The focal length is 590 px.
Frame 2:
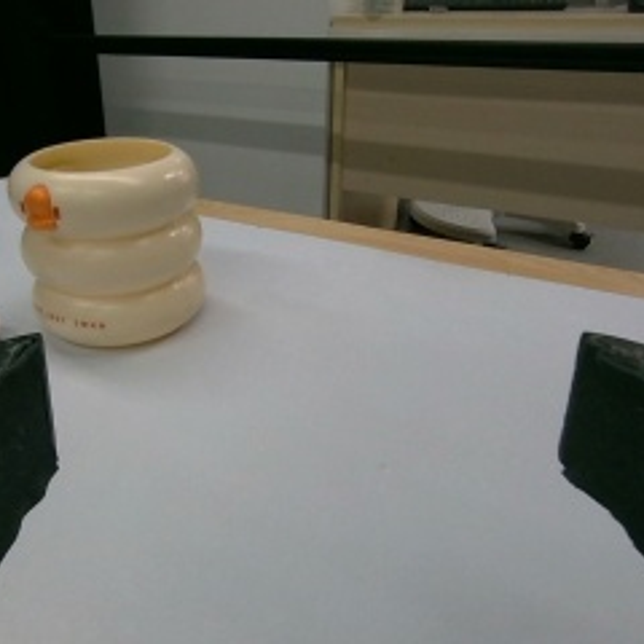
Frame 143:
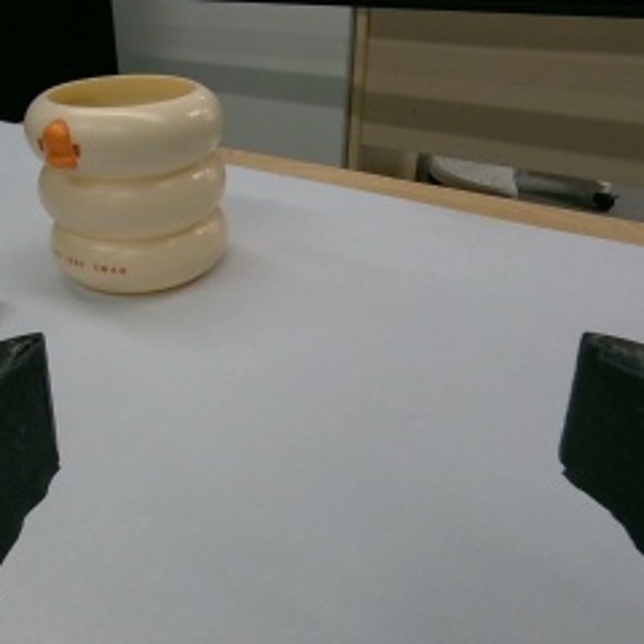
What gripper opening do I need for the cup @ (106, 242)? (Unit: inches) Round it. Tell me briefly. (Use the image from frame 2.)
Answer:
Somewhere near 4 inches.
